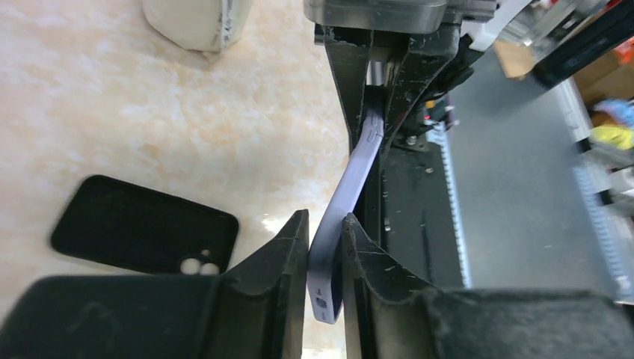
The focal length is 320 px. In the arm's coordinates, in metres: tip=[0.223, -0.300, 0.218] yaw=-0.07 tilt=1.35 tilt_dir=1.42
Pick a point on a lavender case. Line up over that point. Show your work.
Lavender case: pixel (352, 179)
Where the gripper would land: (322, 221)
Error right in the picture ≈ 0.014 m
Error up in the picture ≈ 0.022 m
Picture right, in the arm's axes = (cos(yaw), sin(yaw)) = (cos(-0.07), sin(-0.07)) = (0.998, -0.070)
Picture up, in the arm's axes = (-sin(yaw), cos(yaw)) = (0.070, 0.998)
Move = error right × picture right + error up × picture up = 0.014 × (0.998, -0.070) + 0.022 × (0.070, 0.998) = (0.016, 0.021) m
Goal = tip + move = (0.223, -0.300) + (0.016, 0.021) = (0.239, -0.279) m
Length of the move = √(0.016² + 0.021²) = 0.026 m
Lined up before moving (within 0.02 m)? 0.026 ≥ 0.02, so no
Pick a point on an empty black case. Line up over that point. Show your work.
Empty black case: pixel (142, 235)
Where the gripper would land: (322, 221)
Error right in the picture ≈ -0.104 m
Error up in the picture ≈ 0.038 m, after correcting for the viewing angle (in raw pixels, the point is below the landing spot)
Picture right, in the arm's axes = (cos(yaw), sin(yaw)) = (cos(-0.07), sin(-0.07)) = (0.998, -0.070)
Picture up, in the arm's axes = (-sin(yaw), cos(yaw)) = (0.070, 0.998)
Move = error right × picture right + error up × picture up = -0.104 × (0.998, -0.070) + 0.038 × (0.070, 0.998) = (-0.101, 0.045) m
Goal = tip + move = (0.223, -0.300) + (-0.101, 0.045) = (0.122, -0.255) m
Length of the move = √((-0.101)² + 0.045²) = 0.111 m
Lined up before moving (within 0.02 m)? 0.111 ≥ 0.02, so no
